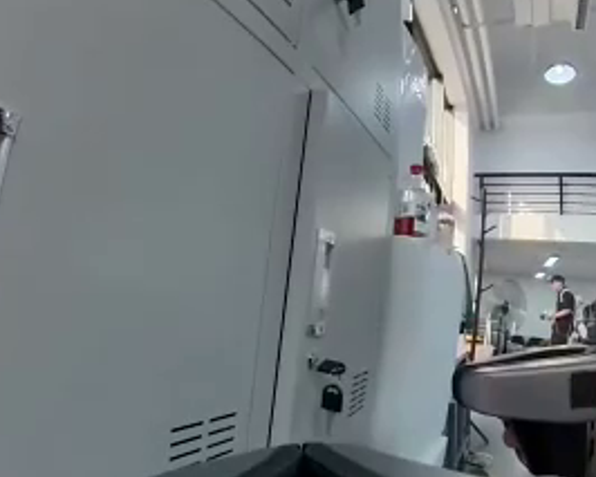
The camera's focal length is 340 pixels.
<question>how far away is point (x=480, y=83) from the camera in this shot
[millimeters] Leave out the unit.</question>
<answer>4887</answer>
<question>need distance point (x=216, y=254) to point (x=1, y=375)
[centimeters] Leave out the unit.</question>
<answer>15.6</answer>
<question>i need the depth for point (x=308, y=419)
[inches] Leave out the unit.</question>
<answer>12.7</answer>
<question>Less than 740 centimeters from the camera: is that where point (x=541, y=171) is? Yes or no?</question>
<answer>Yes.</answer>
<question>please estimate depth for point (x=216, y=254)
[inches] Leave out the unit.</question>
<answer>9.6</answer>
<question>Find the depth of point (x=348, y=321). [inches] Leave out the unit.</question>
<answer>16.2</answer>
